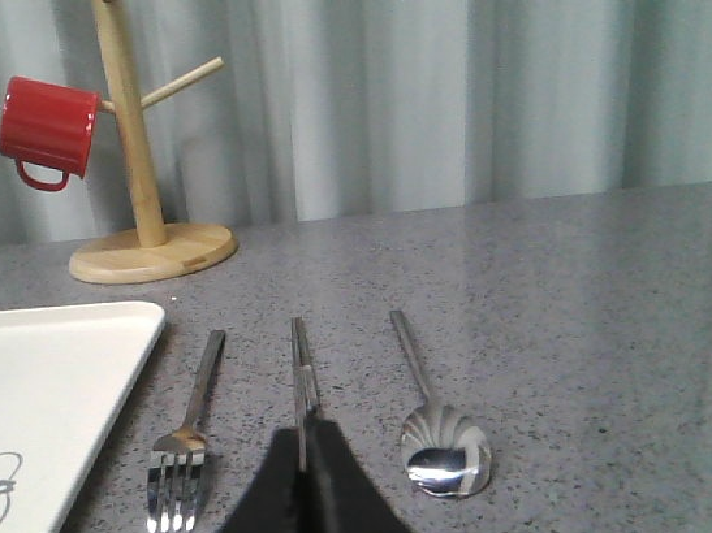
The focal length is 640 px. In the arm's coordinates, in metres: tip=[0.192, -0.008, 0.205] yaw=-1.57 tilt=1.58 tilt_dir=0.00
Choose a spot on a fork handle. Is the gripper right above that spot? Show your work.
Fork handle: at (205, 371)
Where the gripper would land: below the image
Error right in the image ≈ -0.067 m
Error up in the image ≈ 0.230 m
Image right, in the arm's axes = (cos(yaw), sin(yaw)) = (cos(-1.57), sin(-1.57)) = (0.001, -1.000)
Image up, in the arm's axes = (-sin(yaw), cos(yaw)) = (1.000, 0.001)
Move = error right · image right + error up · image up = -0.067 · (0.001, -1.000) + 0.230 · (1.000, 0.001) = (0.230, 0.067) m
Target = tip + move = (0.192, -0.008) + (0.230, 0.067) = (0.422, 0.059) m
Distance to move = √(0.230² + 0.067²) = 0.240 m
Lined up (within 0.02 m)? 0.240 ≥ 0.02, so no
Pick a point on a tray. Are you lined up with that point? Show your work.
Tray: at (3, 402)
Where the gripper would land: below the image
Error right in the image ≈ -0.178 m
Error up in the image ≈ 0.215 m
Image right, in the arm's axes = (cos(yaw), sin(yaw)) = (cos(-1.57), sin(-1.57)) = (0.001, -1.000)
Image up, in the arm's axes = (-sin(yaw), cos(yaw)) = (1.000, 0.001)
Move = error right · image right + error up · image up = -0.178 · (0.001, -1.000) + 0.215 · (1.000, 0.001) = (0.215, 0.178) m
Target = tip + move = (0.192, -0.008) + (0.215, 0.178) = (0.407, 0.170) m
Distance to move = √(0.215² + 0.178²) = 0.279 m
Lined up (within 0.02 m)? 0.279 ≥ 0.02, so no
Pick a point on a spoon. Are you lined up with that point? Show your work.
Spoon: at (445, 451)
Where the gripper would land: below the image
Error right in the image ≈ 0.048 m
Error up in the image ≈ 0.130 m
Image right, in the arm's axes = (cos(yaw), sin(yaw)) = (cos(-1.57), sin(-1.57)) = (0.001, -1.000)
Image up, in the arm's axes = (-sin(yaw), cos(yaw)) = (1.000, 0.001)
Move = error right · image right + error up · image up = 0.048 · (0.001, -1.000) + 0.130 · (1.000, 0.001) = (0.130, -0.048) m
Target = tip + move = (0.192, -0.008) + (0.130, -0.048) = (0.322, -0.056) m
Distance to move = √(0.130² + (-0.048)²) = 0.139 m
Lined up (within 0.02 m)? 0.139 ≥ 0.02, so no
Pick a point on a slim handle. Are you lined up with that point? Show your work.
Slim handle: at (401, 325)
Where the gripper would land: below the image
Error right in the image ≈ 0.051 m
Error up in the image ≈ 0.269 m
Image right, in the arm's axes = (cos(yaw), sin(yaw)) = (cos(-1.57), sin(-1.57)) = (0.001, -1.000)
Image up, in the arm's axes = (-sin(yaw), cos(yaw)) = (1.000, 0.001)
Move = error right · image right + error up · image up = 0.051 · (0.001, -1.000) + 0.269 · (1.000, 0.001) = (0.269, -0.051) m
Target = tip + move = (0.192, -0.008) + (0.269, -0.051) = (0.461, -0.059) m
Distance to move = √(0.269² + (-0.051)²) = 0.274 m
Lined up (within 0.02 m)? 0.274 ≥ 0.02, so no
